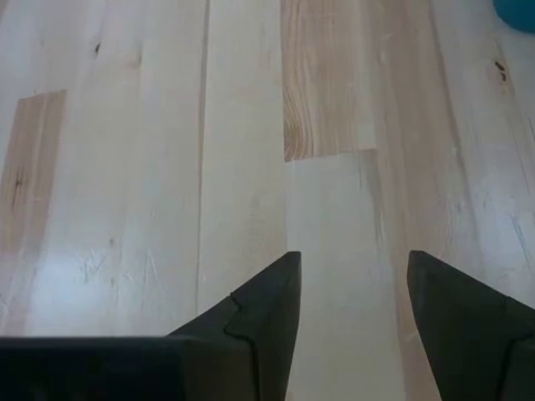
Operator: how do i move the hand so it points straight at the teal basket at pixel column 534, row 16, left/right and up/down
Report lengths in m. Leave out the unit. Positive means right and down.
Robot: (+0.079, -0.077)
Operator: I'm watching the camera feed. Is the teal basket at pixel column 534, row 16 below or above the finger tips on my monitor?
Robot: Above.
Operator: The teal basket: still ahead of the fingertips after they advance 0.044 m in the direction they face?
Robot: Yes.
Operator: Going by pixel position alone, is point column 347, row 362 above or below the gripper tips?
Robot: Below.
